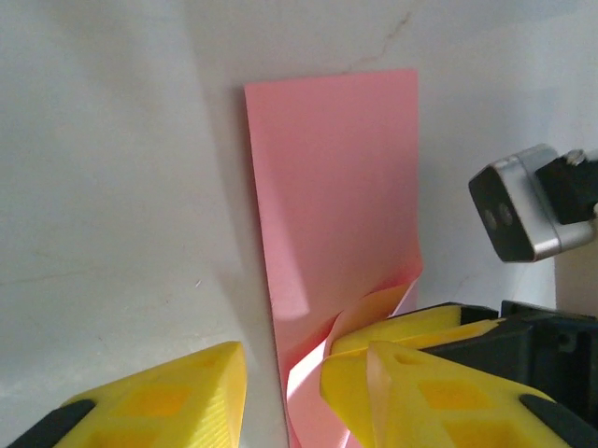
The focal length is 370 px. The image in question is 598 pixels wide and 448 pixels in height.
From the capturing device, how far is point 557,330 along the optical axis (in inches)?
4.20

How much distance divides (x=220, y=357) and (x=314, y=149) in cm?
8.5

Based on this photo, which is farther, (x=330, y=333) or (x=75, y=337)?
(x=330, y=333)

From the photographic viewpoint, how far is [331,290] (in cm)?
16.2

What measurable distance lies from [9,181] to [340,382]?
0.113 meters

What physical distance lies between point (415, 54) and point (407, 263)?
0.103 metres

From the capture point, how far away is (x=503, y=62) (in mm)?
218

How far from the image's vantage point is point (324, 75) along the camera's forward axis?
0.135 m

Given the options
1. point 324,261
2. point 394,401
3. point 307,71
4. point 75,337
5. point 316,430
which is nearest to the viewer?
point 394,401

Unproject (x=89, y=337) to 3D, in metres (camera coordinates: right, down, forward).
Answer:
(-0.059, 0.032, 0.102)

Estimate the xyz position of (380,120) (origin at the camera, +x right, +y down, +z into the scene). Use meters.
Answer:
(0.035, -0.045, 0.160)

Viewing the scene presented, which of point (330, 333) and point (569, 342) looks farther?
point (330, 333)

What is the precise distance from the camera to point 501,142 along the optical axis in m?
0.239

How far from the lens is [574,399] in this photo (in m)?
0.111

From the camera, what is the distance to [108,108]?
0.093 m

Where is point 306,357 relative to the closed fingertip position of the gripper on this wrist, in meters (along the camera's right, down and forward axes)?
(0.001, 0.024, 0.067)

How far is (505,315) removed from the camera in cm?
16.2

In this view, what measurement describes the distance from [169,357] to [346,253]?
0.083m

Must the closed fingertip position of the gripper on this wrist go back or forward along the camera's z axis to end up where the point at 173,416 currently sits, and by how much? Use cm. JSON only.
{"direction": "back", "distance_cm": 3.4}

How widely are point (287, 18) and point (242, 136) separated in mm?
42

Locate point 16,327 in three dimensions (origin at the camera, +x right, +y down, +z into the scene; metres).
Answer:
(-0.070, 0.026, 0.090)

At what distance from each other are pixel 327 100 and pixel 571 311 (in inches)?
5.06

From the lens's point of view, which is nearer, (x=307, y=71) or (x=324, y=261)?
(x=307, y=71)

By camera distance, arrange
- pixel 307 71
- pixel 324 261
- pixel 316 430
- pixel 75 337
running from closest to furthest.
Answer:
pixel 75 337
pixel 307 71
pixel 324 261
pixel 316 430

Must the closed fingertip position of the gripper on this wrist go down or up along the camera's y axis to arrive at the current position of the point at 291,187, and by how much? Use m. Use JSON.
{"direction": "up", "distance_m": 0.048}

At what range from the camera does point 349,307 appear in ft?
0.568

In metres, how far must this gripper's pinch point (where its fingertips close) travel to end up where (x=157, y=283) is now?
0.051
